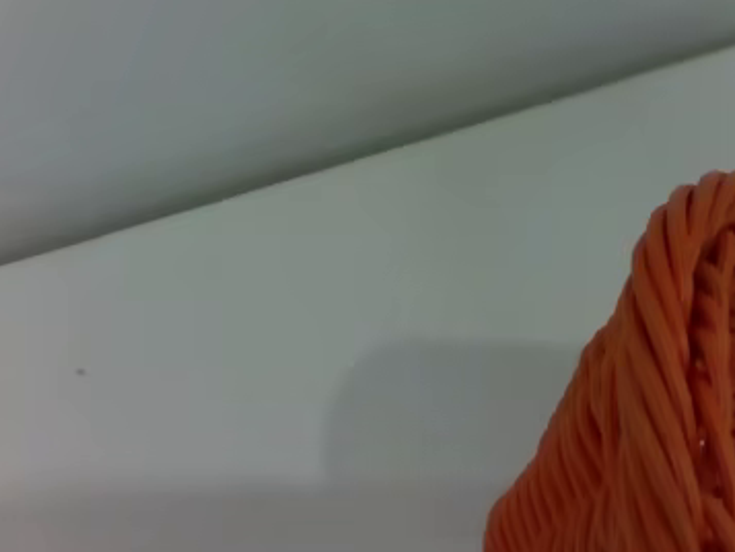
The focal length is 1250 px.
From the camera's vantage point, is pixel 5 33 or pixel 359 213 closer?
pixel 5 33

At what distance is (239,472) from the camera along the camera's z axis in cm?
38.0

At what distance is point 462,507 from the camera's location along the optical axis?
38.0cm

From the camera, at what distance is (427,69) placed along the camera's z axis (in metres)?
0.454

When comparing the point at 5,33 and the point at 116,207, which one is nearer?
the point at 5,33

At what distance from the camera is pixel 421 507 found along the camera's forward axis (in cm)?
37.9

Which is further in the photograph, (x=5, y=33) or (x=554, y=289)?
(x=554, y=289)

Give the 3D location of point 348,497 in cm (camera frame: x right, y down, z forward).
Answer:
(-0.6, 6.6, 37.8)

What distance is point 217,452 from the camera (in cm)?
38.3

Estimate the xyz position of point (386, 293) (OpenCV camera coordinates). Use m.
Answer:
(0.006, 0.006, 0.419)

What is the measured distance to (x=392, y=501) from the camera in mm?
379

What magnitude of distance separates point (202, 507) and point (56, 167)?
12.3 cm

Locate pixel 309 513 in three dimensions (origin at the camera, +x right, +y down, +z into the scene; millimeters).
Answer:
(-17, 70, 374)

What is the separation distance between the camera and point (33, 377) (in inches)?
15.42

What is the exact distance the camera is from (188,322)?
40.7 centimetres

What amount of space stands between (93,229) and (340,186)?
0.295 feet

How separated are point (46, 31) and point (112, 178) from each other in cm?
8.2

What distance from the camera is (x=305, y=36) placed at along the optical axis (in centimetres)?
40.8

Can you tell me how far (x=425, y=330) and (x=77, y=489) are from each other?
0.120m

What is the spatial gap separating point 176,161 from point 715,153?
0.646 ft

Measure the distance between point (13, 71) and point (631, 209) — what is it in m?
0.217
